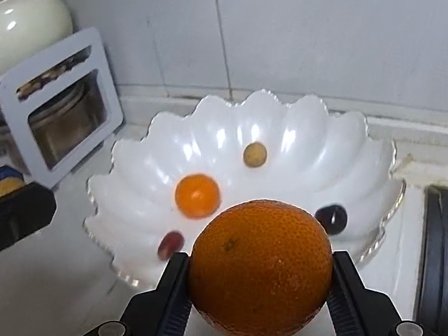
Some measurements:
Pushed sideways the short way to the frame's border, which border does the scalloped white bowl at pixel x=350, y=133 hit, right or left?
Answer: right
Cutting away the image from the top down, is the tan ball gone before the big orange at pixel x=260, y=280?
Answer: yes
